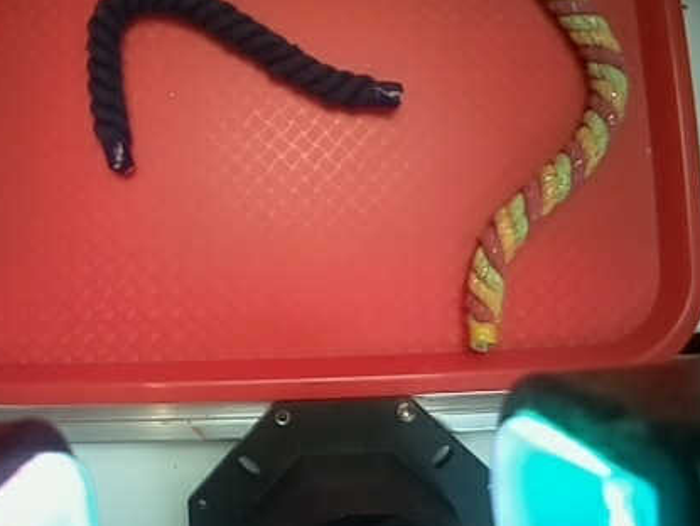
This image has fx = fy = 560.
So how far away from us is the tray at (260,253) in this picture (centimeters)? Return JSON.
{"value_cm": 27.4}
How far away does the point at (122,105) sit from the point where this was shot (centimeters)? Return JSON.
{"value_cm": 26.6}
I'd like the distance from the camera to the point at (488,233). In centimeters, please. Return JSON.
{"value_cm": 27.8}
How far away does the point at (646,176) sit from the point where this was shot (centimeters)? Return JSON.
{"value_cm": 29.8}
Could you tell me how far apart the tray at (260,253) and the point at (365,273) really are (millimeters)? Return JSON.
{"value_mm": 53}
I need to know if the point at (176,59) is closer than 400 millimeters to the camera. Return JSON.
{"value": true}
